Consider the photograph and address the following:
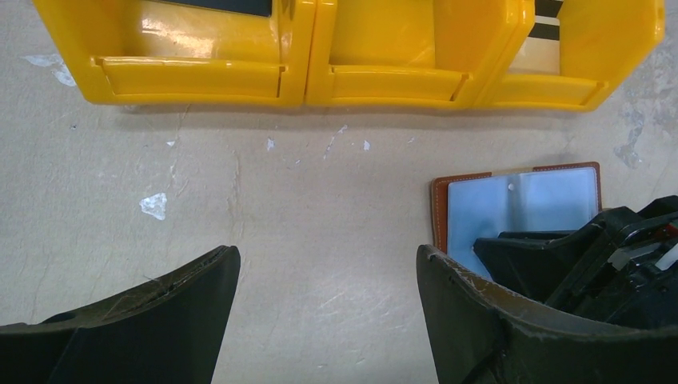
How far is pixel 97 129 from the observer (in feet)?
0.693

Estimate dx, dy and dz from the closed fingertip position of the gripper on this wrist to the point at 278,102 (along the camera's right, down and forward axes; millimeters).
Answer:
(-33, -82, 63)

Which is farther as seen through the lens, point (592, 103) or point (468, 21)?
point (592, 103)

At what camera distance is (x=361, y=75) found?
0.211 meters

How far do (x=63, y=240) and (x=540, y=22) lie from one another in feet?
1.278

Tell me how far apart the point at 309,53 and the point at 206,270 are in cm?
13.0

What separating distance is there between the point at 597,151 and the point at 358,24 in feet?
0.834

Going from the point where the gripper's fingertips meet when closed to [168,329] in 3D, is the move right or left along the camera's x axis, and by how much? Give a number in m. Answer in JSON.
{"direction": "left", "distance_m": 0.037}

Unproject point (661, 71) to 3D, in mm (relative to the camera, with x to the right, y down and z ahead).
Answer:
(318, -124, 341)

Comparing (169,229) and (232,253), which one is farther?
(169,229)

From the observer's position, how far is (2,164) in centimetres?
19.9

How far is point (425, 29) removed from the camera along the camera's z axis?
0.266 metres

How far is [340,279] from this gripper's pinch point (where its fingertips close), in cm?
11.6

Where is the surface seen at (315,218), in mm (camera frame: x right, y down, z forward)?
(-21, 16, 251)

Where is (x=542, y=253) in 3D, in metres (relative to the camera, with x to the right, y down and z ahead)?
(0.124, 0.036, 0.213)

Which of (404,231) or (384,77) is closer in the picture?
(384,77)

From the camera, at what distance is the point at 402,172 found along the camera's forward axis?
268 mm

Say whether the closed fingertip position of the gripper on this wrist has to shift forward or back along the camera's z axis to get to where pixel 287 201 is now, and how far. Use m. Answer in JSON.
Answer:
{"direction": "forward", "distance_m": 0.097}

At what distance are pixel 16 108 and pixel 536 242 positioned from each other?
32.7 centimetres

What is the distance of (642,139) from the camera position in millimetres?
337

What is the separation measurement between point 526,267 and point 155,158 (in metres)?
0.254

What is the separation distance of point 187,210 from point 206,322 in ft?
0.437

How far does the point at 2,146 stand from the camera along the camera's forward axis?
19.9cm

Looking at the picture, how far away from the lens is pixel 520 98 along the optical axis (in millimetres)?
252

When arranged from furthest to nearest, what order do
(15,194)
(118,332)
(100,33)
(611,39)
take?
(611,39) → (15,194) → (100,33) → (118,332)

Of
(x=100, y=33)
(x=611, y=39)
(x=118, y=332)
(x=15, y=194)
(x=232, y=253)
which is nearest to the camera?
(x=118, y=332)

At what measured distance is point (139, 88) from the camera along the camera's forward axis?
0.612 ft
